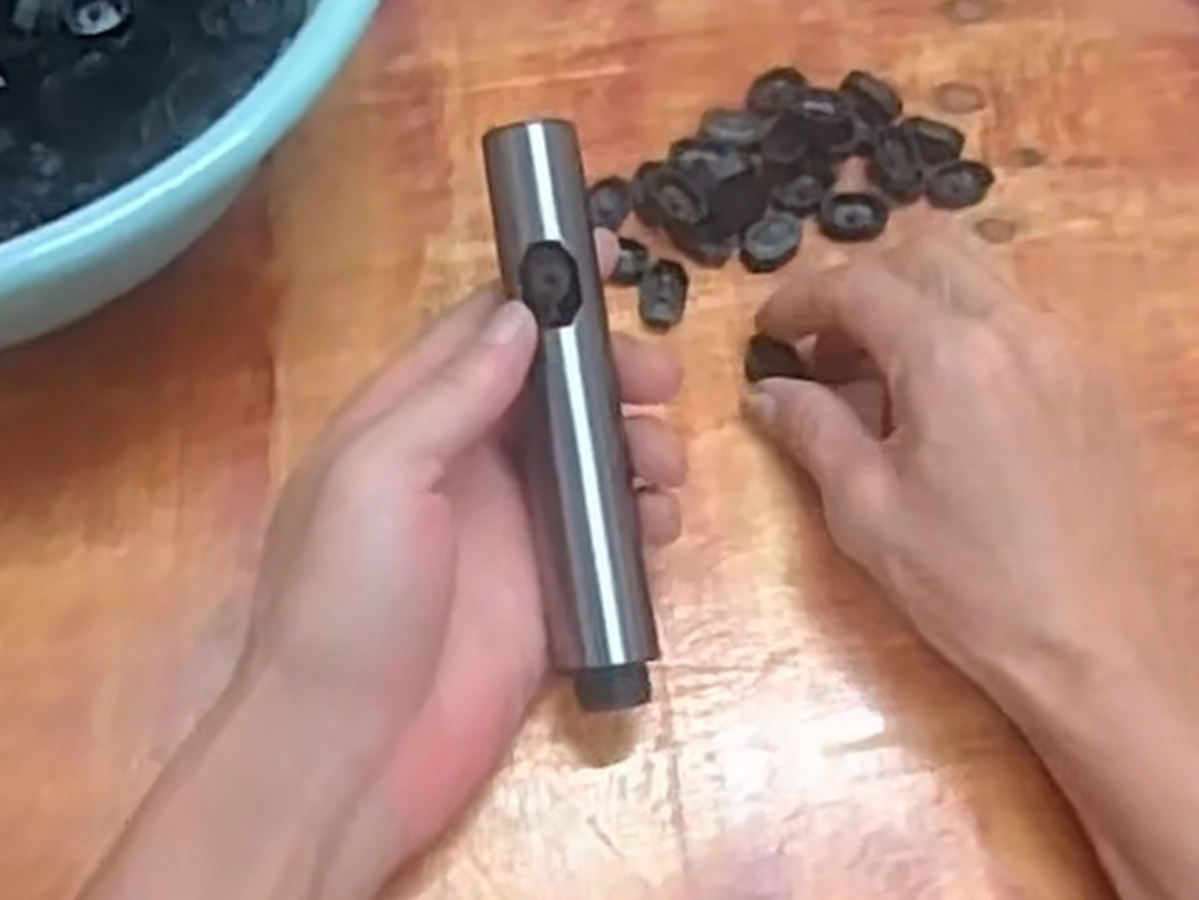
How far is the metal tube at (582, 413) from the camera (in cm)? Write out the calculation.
Endpoints: (526, 121), (616, 709)
True size ≈ 15.4 cm
Size in the image = √((616 - 526)² + (709 - 121)²) = 595 px
Focal length ≈ 1500 px
Distance = focal length × true size / size in the image = 1500 × 15.4 / 595 = 38.8 cm
